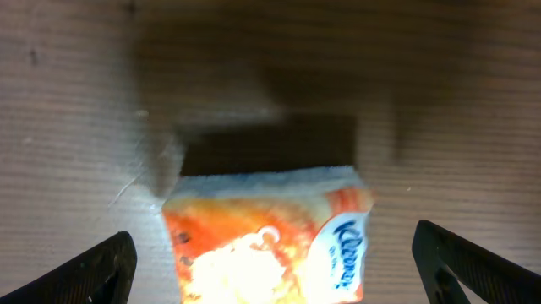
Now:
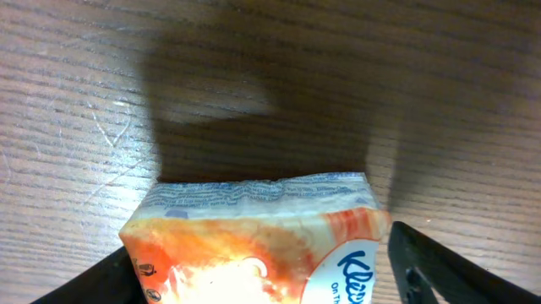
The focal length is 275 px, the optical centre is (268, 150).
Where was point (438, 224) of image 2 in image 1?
[418, 191]
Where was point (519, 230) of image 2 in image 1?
[490, 190]
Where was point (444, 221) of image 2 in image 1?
[423, 188]
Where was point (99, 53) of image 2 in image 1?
[122, 75]
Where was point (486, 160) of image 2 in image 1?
[447, 129]
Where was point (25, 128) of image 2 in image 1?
[66, 142]
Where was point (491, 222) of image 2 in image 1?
[464, 185]
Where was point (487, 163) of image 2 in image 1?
[448, 132]
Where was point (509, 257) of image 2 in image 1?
[488, 216]
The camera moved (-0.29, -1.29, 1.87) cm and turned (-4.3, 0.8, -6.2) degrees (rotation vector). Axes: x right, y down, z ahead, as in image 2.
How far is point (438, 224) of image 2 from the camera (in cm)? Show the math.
In image 1: (418, 191)
Lens distortion: small
With the camera's turn undone = (418, 191) rotated by (4.3, -0.8, 6.2) degrees = (407, 185)
Shift in y = 185 - 224 = -39 px
Pixels from centre = 185 - 150 = 35 px
Depth = (focal length · move down - pixels from centre · move ahead) / shift = (275 · (-1.29) - 35 · 1.87) / (-39) = (-354.75 - 65.45) / (-39) = -420.2 / (-39) = 10.8 cm
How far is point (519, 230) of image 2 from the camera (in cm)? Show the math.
In image 1: (490, 190)
Lens distortion: small
With the camera's turn undone = (490, 190) rotated by (4.3, -0.8, 6.2) degrees = (477, 192)
Shift in x = 477 - 519 = -42 px
Pixels from centre = 477 - 268 = 209 px
Depth = (focal length · move right - pixels from centre · move ahead) / shift = (275 · (-0.29) - 209 · 1.87) / (-42) = (-79.75 - 390.83) / (-42) = -470.58 / (-42) = 11.2 cm
